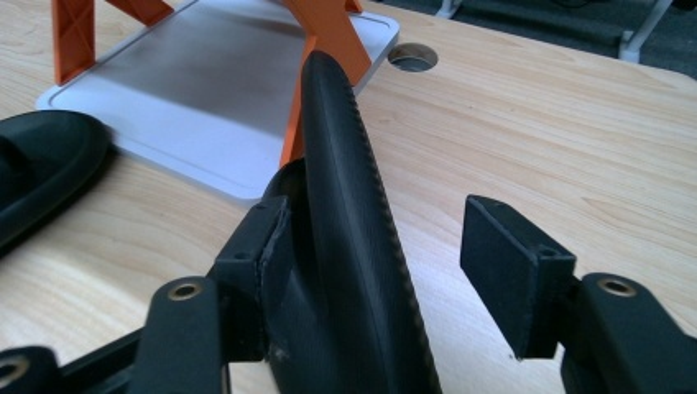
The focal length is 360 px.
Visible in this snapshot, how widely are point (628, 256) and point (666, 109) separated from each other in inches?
6.54

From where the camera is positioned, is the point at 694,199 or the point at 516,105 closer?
the point at 694,199

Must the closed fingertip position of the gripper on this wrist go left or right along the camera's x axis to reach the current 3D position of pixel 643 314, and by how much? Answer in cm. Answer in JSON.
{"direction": "right", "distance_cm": 4.1}

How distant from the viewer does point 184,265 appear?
223 mm

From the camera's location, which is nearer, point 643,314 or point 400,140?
point 643,314

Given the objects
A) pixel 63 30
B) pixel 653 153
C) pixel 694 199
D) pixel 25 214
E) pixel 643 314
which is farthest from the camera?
pixel 63 30

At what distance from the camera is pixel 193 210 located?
9.70 inches

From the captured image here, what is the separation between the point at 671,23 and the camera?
147.7 cm

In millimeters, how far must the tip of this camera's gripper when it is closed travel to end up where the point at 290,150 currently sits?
141

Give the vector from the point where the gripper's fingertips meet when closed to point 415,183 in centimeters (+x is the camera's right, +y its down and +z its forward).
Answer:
(4.0, -1.9, 14.5)

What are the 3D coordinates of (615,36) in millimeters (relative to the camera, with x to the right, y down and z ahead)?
(1074, -645, 1415)

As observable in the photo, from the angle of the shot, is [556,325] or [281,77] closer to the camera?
[556,325]

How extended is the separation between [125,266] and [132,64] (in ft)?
0.720

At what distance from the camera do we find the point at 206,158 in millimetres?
268

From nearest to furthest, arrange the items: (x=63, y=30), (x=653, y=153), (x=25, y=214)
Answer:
(x=25, y=214), (x=653, y=153), (x=63, y=30)

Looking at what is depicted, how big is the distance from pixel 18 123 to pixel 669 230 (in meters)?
0.465

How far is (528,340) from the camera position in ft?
0.250

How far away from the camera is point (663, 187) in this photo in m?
0.253

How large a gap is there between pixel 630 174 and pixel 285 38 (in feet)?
1.064

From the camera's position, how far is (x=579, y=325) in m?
0.068

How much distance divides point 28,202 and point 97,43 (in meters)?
0.224

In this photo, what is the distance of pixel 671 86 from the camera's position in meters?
0.317

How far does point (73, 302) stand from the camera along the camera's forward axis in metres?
0.210

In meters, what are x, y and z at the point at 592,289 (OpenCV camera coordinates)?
(0.046, 0.017, 0.066)

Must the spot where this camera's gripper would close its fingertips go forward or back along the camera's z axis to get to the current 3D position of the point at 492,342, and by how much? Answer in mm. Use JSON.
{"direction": "forward", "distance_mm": 82}

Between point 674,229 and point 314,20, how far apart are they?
268 mm

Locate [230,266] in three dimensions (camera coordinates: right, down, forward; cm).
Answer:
(-2.3, 1.3, 7.0)
